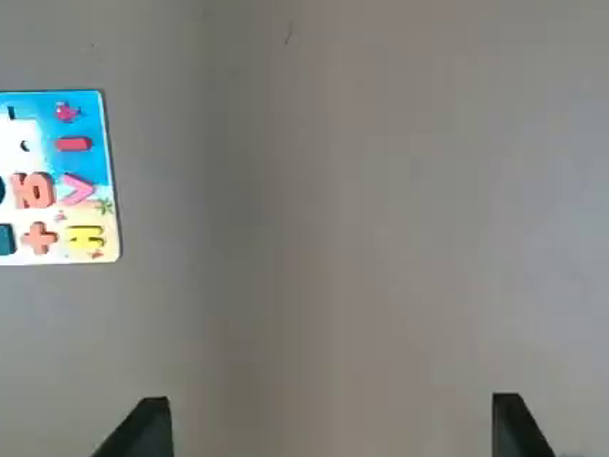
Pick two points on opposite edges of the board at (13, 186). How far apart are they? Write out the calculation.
Real span ≈ 17.9 cm
Endpoints: (12, 92), (15, 264)
Span in pixels = √((15 − 12)² + (264 − 92)²) = 172 px
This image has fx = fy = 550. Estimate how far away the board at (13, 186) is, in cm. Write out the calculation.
Distance = focal length × real span / span in pixels = 550 × 17.9 / 172 = 57.2 cm
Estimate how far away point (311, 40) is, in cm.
54.1
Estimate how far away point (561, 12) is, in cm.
53.8
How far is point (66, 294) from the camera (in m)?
0.589
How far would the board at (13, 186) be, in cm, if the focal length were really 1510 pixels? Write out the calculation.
Distance = focal length × real span / span in pixels = 1510 × 17.9 / 172 = 157.1 cm
